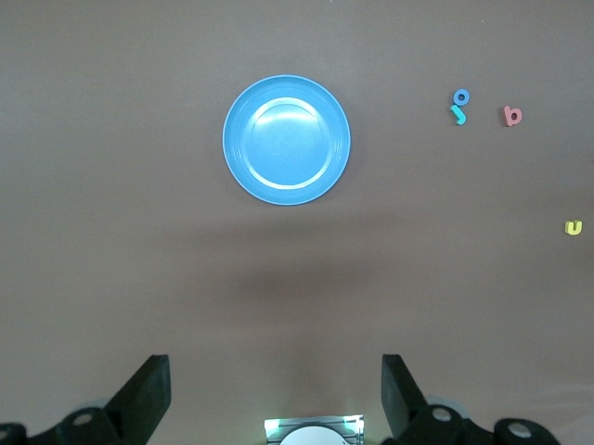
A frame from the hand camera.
> I'm curious how wide the blue plate is. (Unit: cm) A rough figure will do. Return JSON.
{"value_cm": 20}
